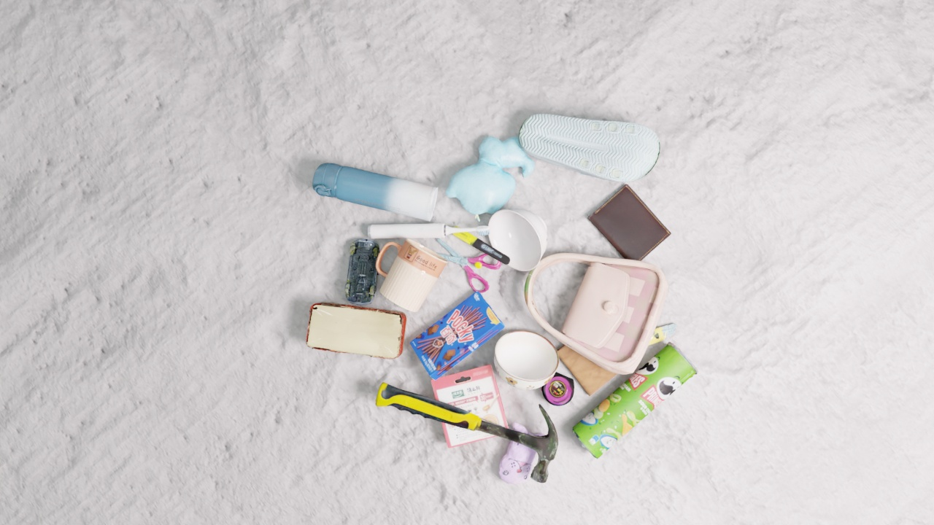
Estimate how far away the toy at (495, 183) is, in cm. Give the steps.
Edge pixels: (518, 139), (462, 207)
Real span across the line of sight: about 15.7 cm
Span in pixels = sqrt((518 - 462)^2 + (207 - 139)^2) = 88 px
Focal length: about 670 px
Distance = focal length * real span / span in pixels = 670 * 15.7 / 88 = 119.5 cm
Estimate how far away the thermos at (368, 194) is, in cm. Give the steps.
Edge pixels: (313, 175), (436, 205)
Real span across the line of sight: about 22.5 cm
Span in pixels = sqrt((436 - 313)^2 + (205 - 175)^2) = 127 px
Distance = focal length * real span / span in pixels = 670 * 22.5 / 127 = 118.7 cm
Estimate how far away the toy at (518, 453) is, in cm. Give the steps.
Edge pixels: (524, 427), (506, 482)
Real span across the line of sight: about 10.4 cm
Span in pixels = sqrt((524 - 506)^2 + (482 - 427)^2) = 58 px
Distance = focal length * real span / span in pixels = 670 * 10.4 / 58 = 120.1 cm
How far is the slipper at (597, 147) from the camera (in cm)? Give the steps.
Edge pixels: (518, 134), (658, 158)
Real span across the line of sight: about 25.0 cm
Span in pixels = sqrt((658 - 518)^2 + (158 - 134)^2) = 142 px
Distance = focal length * real span / span in pixels = 670 * 25.0 / 142 = 118.0 cm
